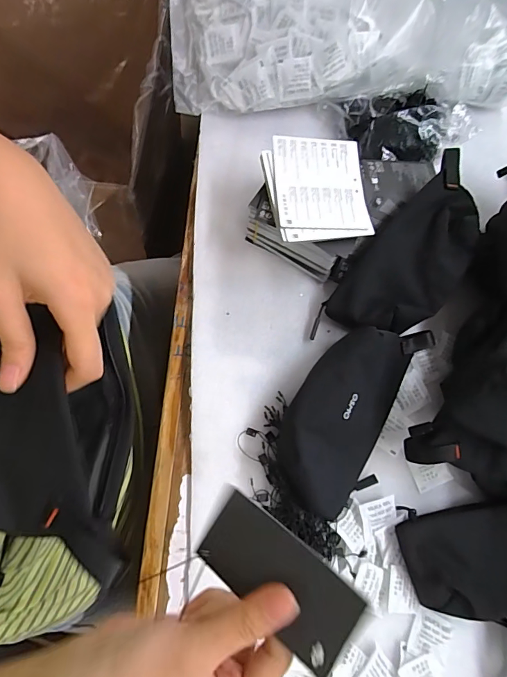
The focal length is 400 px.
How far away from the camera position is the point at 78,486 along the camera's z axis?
22.8cm

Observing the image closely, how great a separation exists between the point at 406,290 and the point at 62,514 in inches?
14.38

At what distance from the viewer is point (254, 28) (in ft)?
1.476

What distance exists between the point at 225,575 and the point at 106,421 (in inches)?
4.99

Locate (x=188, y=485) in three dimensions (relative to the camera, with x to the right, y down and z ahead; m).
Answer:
(-0.061, 0.138, 0.377)

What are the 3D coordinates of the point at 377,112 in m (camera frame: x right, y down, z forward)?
(0.150, -0.273, 0.478)

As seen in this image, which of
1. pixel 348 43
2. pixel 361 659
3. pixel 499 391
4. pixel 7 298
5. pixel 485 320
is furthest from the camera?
pixel 348 43

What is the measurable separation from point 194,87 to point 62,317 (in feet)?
1.227

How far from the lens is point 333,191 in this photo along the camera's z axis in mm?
397

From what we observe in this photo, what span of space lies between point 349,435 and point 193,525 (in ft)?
0.547

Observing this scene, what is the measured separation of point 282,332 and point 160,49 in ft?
2.023

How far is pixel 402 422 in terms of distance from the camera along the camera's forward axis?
0.417m

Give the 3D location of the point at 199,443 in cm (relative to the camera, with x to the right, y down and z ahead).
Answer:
(-5.2, 10.1, 38.4)

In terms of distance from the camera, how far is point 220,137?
48.0cm

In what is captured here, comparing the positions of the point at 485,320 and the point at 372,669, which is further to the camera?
the point at 485,320

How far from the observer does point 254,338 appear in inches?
16.38

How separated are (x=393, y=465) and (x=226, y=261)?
0.278m

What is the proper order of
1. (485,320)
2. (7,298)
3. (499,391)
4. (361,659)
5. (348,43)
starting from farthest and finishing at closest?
(348,43)
(485,320)
(361,659)
(499,391)
(7,298)

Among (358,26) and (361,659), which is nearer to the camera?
(361,659)

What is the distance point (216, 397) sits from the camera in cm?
39.4

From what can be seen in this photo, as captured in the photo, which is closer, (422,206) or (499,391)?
(499,391)

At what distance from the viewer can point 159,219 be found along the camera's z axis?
78.7 centimetres

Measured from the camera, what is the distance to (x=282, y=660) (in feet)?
0.661
